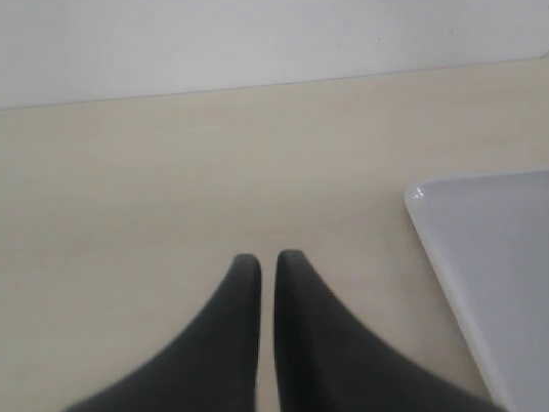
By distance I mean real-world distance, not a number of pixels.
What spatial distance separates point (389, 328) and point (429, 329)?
0.025 meters

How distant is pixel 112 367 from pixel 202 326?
277 millimetres

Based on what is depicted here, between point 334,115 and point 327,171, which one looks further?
point 334,115

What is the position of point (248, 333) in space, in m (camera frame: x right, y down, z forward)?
(-0.004, 0.020, 0.081)

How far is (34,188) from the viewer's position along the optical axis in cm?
50.6

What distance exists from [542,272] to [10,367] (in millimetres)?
366

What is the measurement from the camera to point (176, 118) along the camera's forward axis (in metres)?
0.603

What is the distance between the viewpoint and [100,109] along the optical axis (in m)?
0.642

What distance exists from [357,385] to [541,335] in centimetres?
30.5

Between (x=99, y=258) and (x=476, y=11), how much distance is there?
51.0 centimetres

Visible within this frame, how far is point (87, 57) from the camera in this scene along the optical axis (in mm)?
613

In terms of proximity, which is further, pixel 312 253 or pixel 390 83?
pixel 390 83

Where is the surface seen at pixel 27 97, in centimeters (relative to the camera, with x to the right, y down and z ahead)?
(-31.9, -14.0, 64.5)

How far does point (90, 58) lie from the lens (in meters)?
0.614

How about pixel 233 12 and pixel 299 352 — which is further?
pixel 233 12

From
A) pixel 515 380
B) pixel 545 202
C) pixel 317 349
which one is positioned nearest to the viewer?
pixel 317 349

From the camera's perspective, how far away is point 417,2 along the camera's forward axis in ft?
1.939

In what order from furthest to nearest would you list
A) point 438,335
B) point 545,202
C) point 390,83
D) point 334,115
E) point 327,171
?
1. point 390,83
2. point 334,115
3. point 327,171
4. point 545,202
5. point 438,335

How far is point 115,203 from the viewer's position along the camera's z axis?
47.3cm

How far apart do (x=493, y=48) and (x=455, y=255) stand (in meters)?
0.372

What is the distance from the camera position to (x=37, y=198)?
19.30 inches

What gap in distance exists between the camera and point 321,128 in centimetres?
55.2

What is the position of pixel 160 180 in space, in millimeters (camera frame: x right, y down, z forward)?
(-113, -25, 497)
